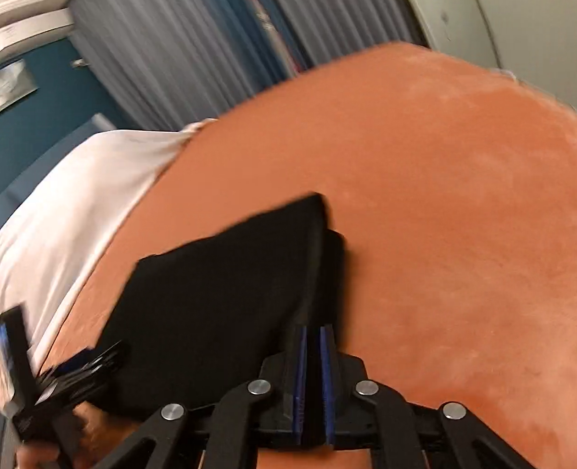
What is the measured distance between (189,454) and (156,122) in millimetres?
2726

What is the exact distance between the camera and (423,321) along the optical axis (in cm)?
16.0

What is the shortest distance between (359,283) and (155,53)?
250.3 cm

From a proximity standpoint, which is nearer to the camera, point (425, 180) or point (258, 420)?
point (258, 420)

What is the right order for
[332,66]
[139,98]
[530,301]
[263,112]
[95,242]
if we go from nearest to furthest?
1. [530,301]
2. [95,242]
3. [263,112]
4. [332,66]
5. [139,98]

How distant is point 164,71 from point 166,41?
268 mm

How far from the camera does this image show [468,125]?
29.5 centimetres

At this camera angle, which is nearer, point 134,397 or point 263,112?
point 134,397

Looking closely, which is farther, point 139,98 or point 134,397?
point 139,98

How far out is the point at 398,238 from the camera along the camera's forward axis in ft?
0.733

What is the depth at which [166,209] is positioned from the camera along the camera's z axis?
25.80 inches

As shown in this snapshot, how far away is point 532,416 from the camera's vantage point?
81mm

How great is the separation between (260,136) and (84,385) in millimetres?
651

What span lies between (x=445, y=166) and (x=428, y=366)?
0.694 ft

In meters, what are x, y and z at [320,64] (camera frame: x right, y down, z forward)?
(0.200, -1.223, 1.749)

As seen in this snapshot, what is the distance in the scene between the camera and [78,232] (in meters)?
0.775

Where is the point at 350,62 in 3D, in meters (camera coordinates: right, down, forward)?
(0.252, -0.759, 1.052)

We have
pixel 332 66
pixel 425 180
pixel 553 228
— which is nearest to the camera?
pixel 553 228

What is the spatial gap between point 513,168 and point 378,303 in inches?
7.78

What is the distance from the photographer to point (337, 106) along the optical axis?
1.933 feet

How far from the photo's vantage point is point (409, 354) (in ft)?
0.487

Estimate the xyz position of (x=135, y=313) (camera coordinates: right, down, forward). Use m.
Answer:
(-0.169, 0.081, 0.268)

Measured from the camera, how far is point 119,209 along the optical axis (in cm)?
92.4
